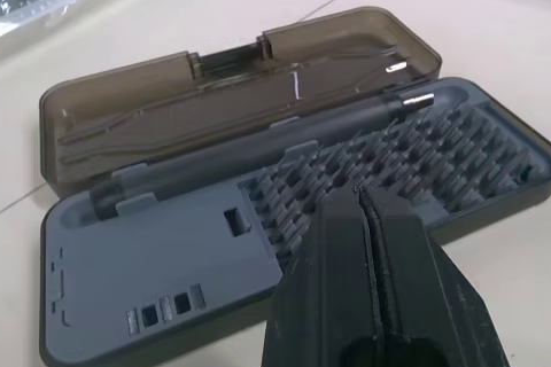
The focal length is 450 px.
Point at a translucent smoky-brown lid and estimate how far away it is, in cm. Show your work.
Location: (157, 109)
Edges: (42, 146), (408, 28)
Span in the image = sqrt((408 - 42)^2 + (146 - 28)^2) = 385 px
Actual span: about 21.3 cm
Depth = focal length * actual span / span in the image = 450 * 21.3 / 385 = 24.9 cm
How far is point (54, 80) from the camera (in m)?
0.292
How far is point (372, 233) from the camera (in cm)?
7.4
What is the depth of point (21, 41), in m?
0.326
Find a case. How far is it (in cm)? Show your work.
Location: (191, 164)
Edges: (43, 251), (458, 79)
Span in the image = sqrt((458 - 43)^2 + (251 - 79)^2) = 449 px
Actual span: about 20.3 cm
Depth = focal length * actual span / span in the image = 450 * 20.3 / 449 = 20.3 cm
